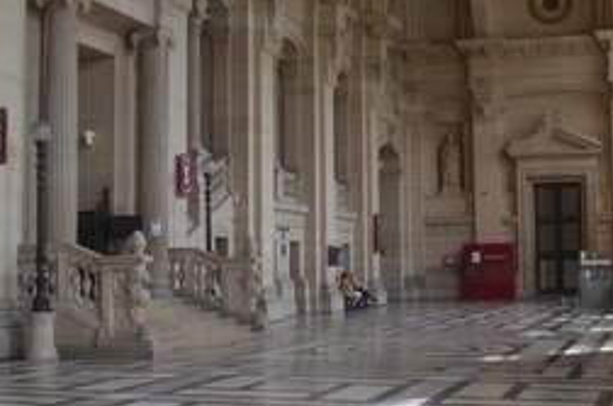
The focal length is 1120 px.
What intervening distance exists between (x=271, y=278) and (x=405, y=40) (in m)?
18.7

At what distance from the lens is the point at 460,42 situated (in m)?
43.6

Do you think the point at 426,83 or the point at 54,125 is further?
the point at 426,83

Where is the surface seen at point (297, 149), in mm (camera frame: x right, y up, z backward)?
(-253, 1548, -32223)

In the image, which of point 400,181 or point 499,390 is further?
point 400,181

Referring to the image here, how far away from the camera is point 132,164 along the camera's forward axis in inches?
919

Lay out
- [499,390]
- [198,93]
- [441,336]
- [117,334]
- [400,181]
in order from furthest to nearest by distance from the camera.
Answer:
1. [400,181]
2. [198,93]
3. [441,336]
4. [117,334]
5. [499,390]

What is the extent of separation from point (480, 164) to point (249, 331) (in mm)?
24328

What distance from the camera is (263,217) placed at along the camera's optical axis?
27957 millimetres

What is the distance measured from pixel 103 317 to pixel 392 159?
27752 millimetres

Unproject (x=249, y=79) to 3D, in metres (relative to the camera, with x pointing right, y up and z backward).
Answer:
(-1.43, 3.10, -27.75)

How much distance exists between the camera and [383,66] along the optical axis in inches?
1540

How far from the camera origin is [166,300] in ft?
66.1

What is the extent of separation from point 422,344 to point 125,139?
7831 millimetres

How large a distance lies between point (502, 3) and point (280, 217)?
1863 cm

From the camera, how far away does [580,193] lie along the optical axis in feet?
142

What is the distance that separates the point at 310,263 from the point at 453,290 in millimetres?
12659

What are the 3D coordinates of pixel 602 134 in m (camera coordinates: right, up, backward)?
(11.20, 2.61, -43.19)

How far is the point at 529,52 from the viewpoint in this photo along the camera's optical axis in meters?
43.8

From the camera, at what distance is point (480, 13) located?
4339cm

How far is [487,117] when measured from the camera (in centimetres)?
4391

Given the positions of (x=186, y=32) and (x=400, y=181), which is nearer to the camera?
(x=186, y=32)

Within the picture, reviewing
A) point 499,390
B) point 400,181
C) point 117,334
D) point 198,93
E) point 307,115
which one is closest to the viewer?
point 499,390
